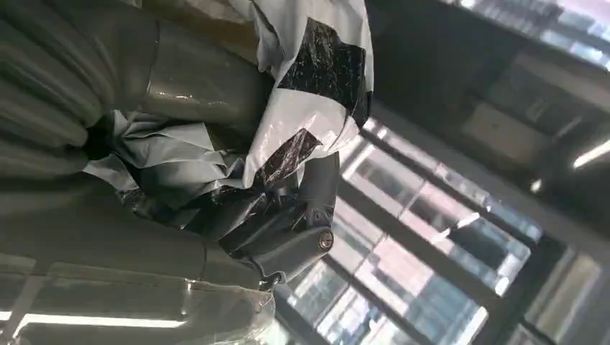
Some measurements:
- So how far away from us is the spot at 393,21 in this picture?
- I'd estimate 317 millimetres.
